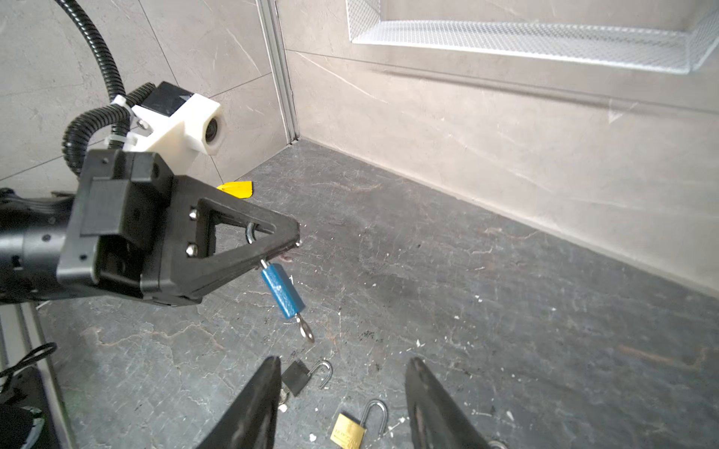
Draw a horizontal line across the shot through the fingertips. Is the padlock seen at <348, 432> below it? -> Yes.
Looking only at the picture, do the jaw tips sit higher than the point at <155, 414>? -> Yes.
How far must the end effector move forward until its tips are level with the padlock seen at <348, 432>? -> 10.3 cm from the fingertips.
